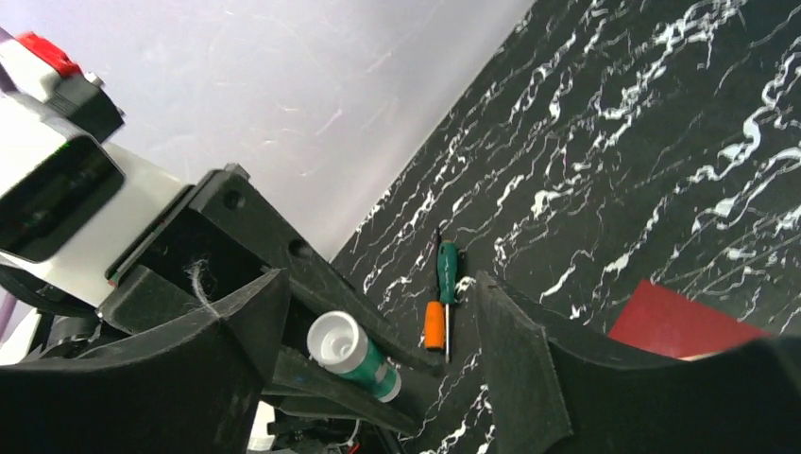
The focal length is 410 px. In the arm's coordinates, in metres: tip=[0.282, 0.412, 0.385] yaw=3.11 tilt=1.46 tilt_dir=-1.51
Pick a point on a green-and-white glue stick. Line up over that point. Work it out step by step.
Green-and-white glue stick: pixel (354, 355)
Where the gripper would land: (628, 399)
Gap right in the image: about -0.015 m
Gap up in the image: about -0.024 m, after correcting for the viewing angle (in raw pixels, the point is above the landing spot)
Image right, in the arm's axes = (cos(yaw), sin(yaw)) = (cos(3.11), sin(3.11)) = (-1.000, 0.032)
Image up, in the arm's axes = (-sin(yaw), cos(yaw)) = (-0.032, -1.000)
Move = gap right * image right + gap up * image up = -0.015 * (-1.000, 0.032) + (-0.024) * (-0.032, -1.000) = (0.016, 0.024) m
Target = tip + move = (0.282, 0.412) + (0.016, 0.024) = (0.298, 0.436) m
Length of the move = sqrt(0.016^2 + 0.024^2) = 0.029 m
Lined up before the move (within 0.02 m)? 0.029 >= 0.02, so no
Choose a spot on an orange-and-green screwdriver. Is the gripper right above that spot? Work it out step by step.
Orange-and-green screwdriver: pixel (442, 298)
Where the gripper would land: (628, 399)
Gap right in the image: about -0.188 m
Gap up in the image: about 0.146 m
Image right, in the arm's axes = (cos(yaw), sin(yaw)) = (cos(3.11), sin(3.11)) = (-1.000, 0.032)
Image up, in the arm's axes = (-sin(yaw), cos(yaw)) = (-0.032, -1.000)
Move = gap right * image right + gap up * image up = -0.188 * (-1.000, 0.032) + 0.146 * (-0.032, -1.000) = (0.183, -0.152) m
Target = tip + move = (0.282, 0.412) + (0.183, -0.152) = (0.465, 0.260) m
Length of the move = sqrt(0.183^2 + (-0.152)^2) = 0.238 m
Lined up (within 0.02 m)? 0.238 >= 0.02, so no
